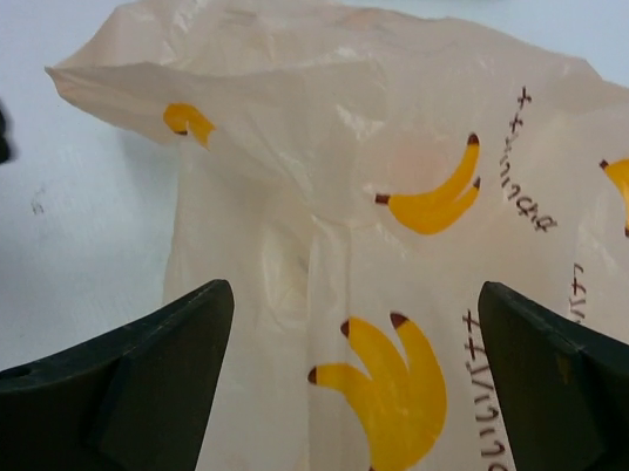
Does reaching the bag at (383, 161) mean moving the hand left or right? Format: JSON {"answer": "right"}
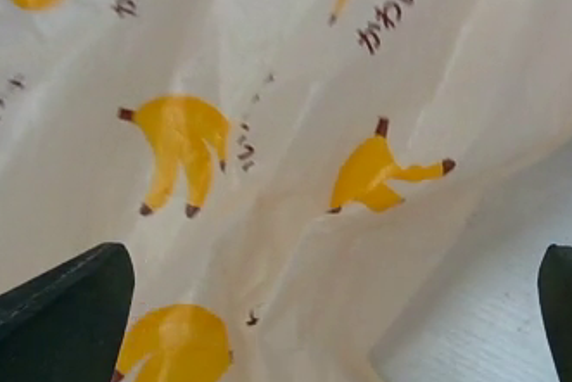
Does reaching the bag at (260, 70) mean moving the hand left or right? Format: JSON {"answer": "left"}
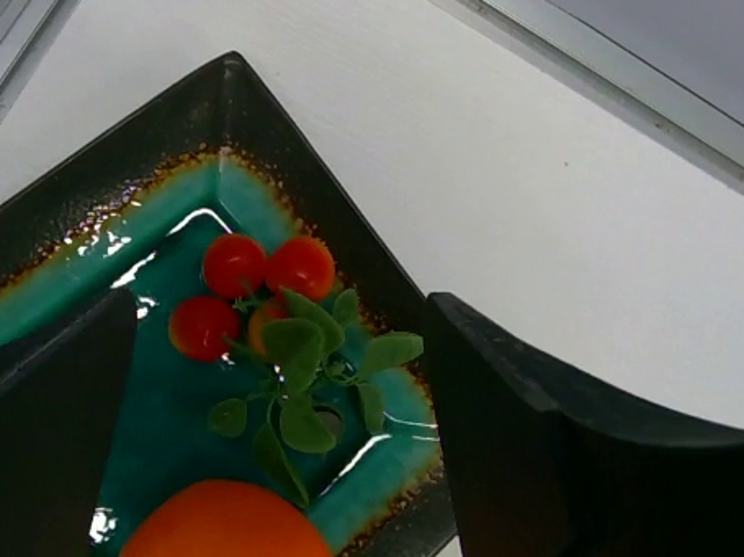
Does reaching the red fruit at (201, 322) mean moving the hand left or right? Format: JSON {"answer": "left"}
